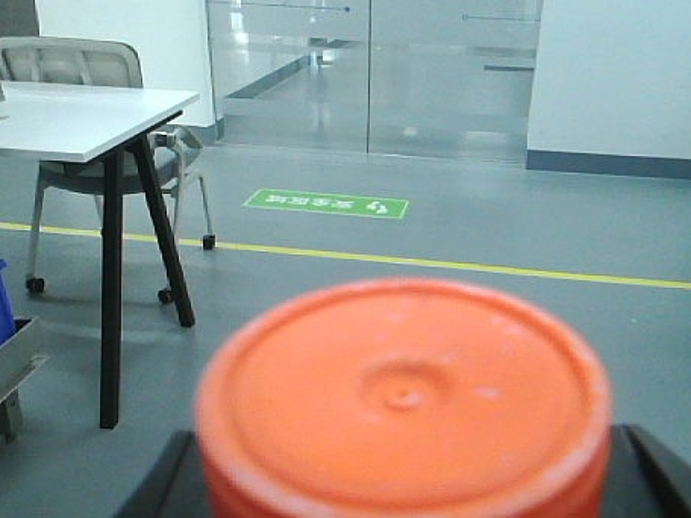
Query: Give me the range from the camera to the surface at column 153, row 406. Roughly is fine.
Result: Roughly 2.0 m from the viewpoint.
Query: Which of these is closer to the viewer: the orange capacitor located at column 406, row 405 or the surface at column 649, row 49?
Result: the orange capacitor located at column 406, row 405
Query: For the surface at column 131, row 377 and the surface at column 520, row 280, which is farther from the camera?
Result: The more distant is the surface at column 520, row 280.
